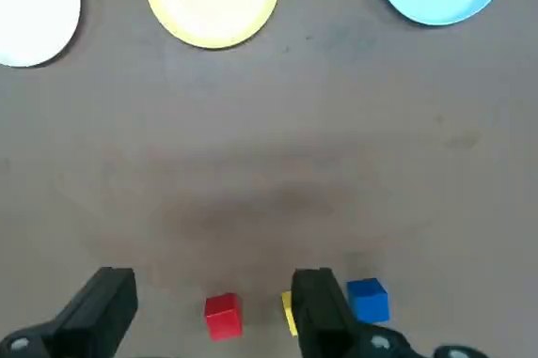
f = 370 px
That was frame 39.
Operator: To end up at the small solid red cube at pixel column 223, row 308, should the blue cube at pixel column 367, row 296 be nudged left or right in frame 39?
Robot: Left.
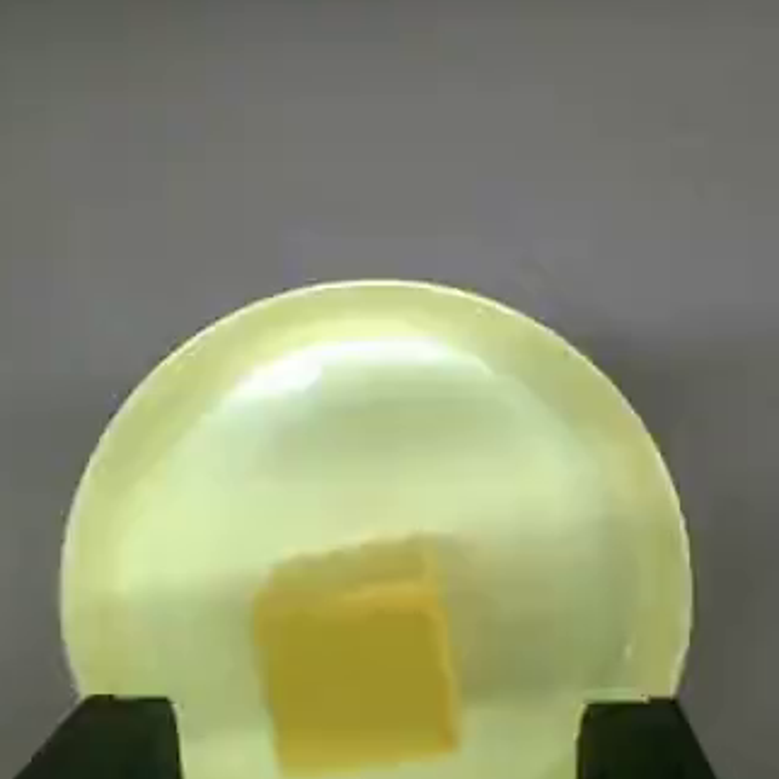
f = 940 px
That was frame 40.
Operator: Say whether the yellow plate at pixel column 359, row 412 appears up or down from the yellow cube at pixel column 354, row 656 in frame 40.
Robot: Up.
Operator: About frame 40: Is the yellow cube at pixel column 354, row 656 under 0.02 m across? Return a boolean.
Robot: False
